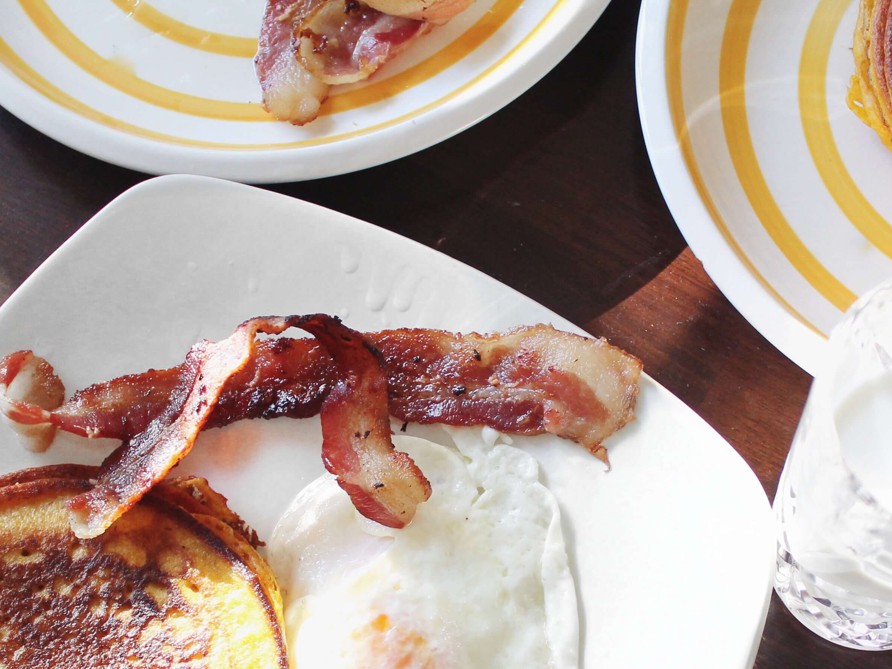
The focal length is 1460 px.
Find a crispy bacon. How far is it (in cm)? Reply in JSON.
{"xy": [415, 387], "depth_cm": 44.2}
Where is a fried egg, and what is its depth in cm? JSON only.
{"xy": [421, 650], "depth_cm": 42.1}
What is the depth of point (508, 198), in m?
0.478
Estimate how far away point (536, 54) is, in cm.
45.6
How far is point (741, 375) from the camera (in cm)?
46.2
